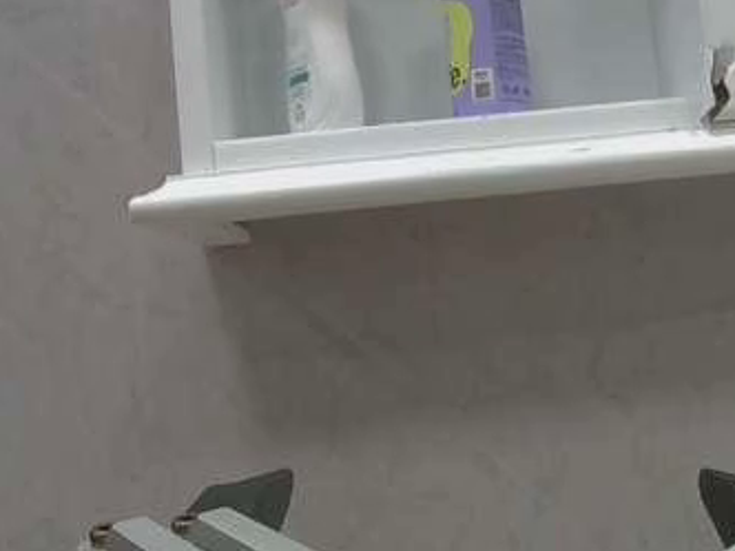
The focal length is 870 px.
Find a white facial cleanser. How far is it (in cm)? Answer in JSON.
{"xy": [317, 21], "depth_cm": 49.0}
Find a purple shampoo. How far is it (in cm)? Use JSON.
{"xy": [483, 16], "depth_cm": 47.4}
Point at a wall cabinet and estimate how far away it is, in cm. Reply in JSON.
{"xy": [406, 173], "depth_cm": 43.5}
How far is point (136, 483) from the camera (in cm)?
54.7
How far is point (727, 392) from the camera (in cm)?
54.8
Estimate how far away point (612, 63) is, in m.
0.560
